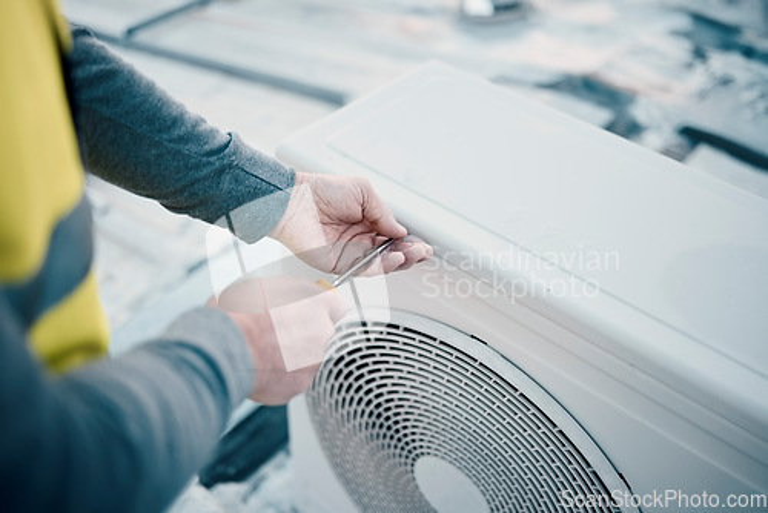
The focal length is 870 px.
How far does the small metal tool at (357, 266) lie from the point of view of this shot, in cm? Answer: 89.0 centimetres.
